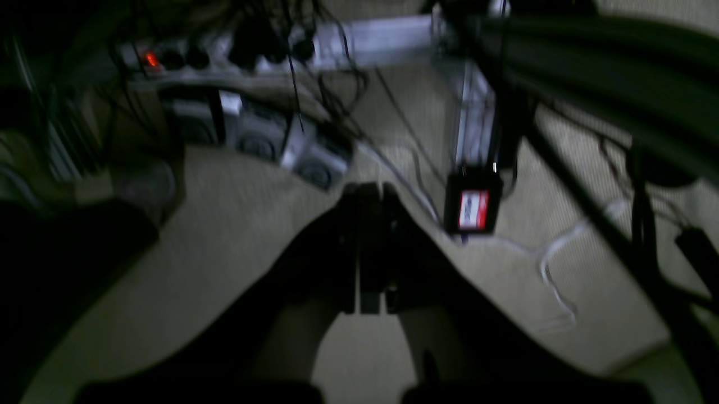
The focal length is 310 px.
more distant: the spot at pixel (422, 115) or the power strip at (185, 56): The spot at pixel (422, 115).
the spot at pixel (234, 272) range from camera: 80 cm.
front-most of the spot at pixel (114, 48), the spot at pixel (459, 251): The spot at pixel (114, 48).
